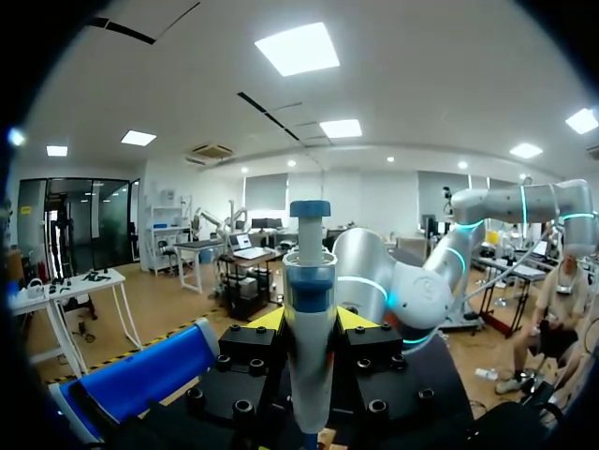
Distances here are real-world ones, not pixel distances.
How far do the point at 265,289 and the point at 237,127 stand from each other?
2.548 meters

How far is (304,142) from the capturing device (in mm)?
3533

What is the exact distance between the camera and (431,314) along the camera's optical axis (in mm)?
223

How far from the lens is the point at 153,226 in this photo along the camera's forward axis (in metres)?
3.196

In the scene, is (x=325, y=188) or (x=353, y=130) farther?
(x=325, y=188)

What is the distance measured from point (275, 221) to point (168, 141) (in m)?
3.773

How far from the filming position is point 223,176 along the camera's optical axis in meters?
5.587

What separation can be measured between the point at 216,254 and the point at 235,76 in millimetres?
4218

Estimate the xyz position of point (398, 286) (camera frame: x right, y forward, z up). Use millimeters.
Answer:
(131, 267, -77)

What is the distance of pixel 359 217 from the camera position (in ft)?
16.845

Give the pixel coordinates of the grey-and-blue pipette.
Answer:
[309, 367]

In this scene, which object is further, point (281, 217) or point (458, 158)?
point (281, 217)

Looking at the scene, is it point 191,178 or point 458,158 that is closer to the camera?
point 458,158

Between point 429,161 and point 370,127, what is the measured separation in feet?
6.637

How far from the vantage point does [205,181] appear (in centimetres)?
495.7

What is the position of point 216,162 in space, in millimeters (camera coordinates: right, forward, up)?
(-2379, 4476, 1844)

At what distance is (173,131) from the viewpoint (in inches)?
92.63

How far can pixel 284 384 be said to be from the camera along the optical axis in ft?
1.328
